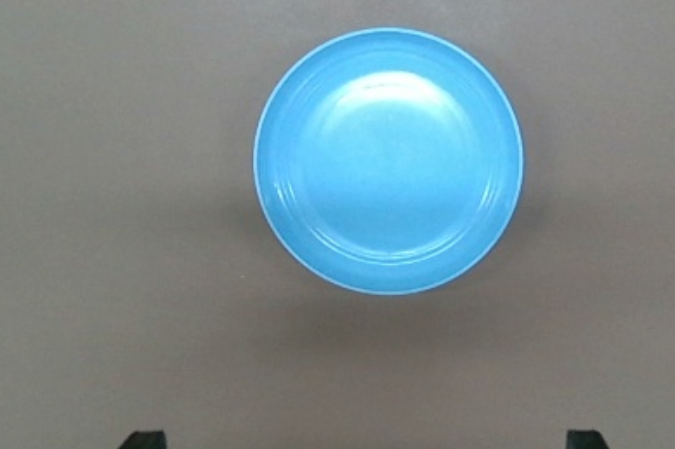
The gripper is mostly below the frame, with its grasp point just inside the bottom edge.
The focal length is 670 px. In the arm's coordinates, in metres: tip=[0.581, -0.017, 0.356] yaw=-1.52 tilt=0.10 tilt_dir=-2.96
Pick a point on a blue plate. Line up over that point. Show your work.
Blue plate: at (389, 139)
Where the gripper would land: (391, 184)
Gap right in the image ≈ 0.000 m
Gap up in the image ≈ 0.034 m
Image right, in the arm's axes = (cos(yaw), sin(yaw)) = (cos(-1.52), sin(-1.52)) = (0.051, -0.999)
Image up, in the arm's axes = (-sin(yaw), cos(yaw)) = (0.999, 0.051)
Move = gap right × image right + gap up × image up = 0.000 × (0.051, -0.999) + 0.034 × (0.999, 0.051) = (0.034, 0.002) m
New position = tip + move = (0.581, -0.017) + (0.034, 0.002) = (0.615, -0.015) m
Distance to move = √(0.034² + 0.002²) = 0.034 m
Lined up to begin with (within 0.02 m)? 0.034 ≥ 0.02, so no
